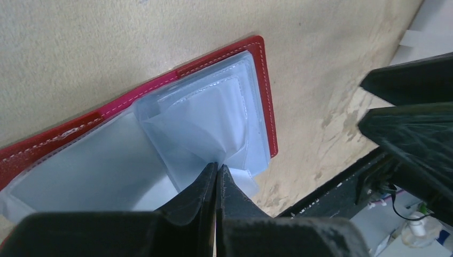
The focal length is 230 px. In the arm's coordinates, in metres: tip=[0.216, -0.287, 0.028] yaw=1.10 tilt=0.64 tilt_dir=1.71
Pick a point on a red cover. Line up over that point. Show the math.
Red cover: at (22, 153)
Where the gripper would land: (204, 154)
Error right in the picture ≈ -0.091 m
Error up in the picture ≈ 0.032 m
Picture right, in the arm's axes = (cos(yaw), sin(yaw)) = (cos(1.10), sin(1.10)) = (0.454, 0.891)
Picture up, in the arm's axes = (-sin(yaw), cos(yaw)) = (-0.891, 0.454)
Move = error right × picture right + error up × picture up = -0.091 × (0.454, 0.891) + 0.032 × (-0.891, 0.454) = (-0.070, -0.067) m
Goal = tip + move = (0.216, -0.287) + (-0.070, -0.067) = (0.146, -0.354) m
Length of the move = √((-0.070)² + (-0.067)²) = 0.097 m
Lined up before moving (within 0.02 m)? 0.097 ≥ 0.02, so no
